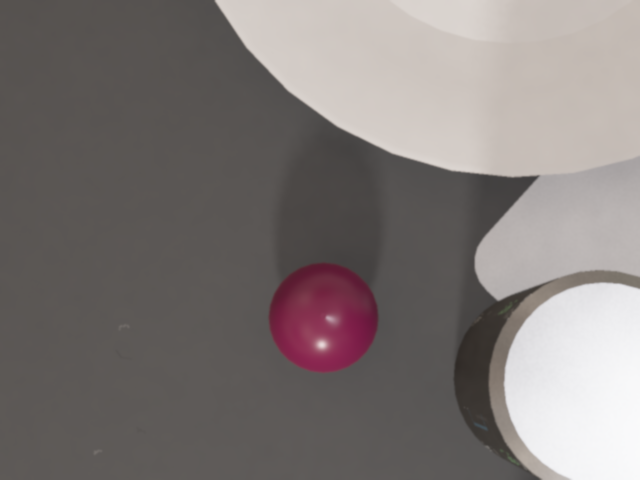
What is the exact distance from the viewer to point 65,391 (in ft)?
1.724

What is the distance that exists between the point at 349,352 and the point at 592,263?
10.3cm

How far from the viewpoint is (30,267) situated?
530 mm

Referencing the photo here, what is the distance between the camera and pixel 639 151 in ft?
1.664

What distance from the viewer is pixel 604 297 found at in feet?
1.329

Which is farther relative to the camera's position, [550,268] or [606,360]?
[550,268]

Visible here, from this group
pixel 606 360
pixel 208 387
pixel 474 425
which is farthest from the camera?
pixel 208 387

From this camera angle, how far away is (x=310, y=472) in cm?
52.2

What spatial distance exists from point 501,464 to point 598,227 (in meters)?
0.096

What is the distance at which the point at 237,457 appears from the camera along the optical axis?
20.59 inches

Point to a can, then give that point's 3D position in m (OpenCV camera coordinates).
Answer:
(558, 377), at (0.069, 0.040, 0.403)

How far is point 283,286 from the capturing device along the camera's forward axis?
0.500 metres

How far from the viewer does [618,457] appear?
401mm

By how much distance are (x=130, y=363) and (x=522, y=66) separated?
0.185m

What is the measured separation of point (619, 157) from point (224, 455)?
0.597 ft

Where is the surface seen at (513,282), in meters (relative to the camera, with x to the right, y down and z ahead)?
(0.073, 0.016, 0.528)

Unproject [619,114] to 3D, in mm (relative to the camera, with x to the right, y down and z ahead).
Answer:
(110, -46, 515)

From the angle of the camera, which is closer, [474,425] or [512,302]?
[512,302]
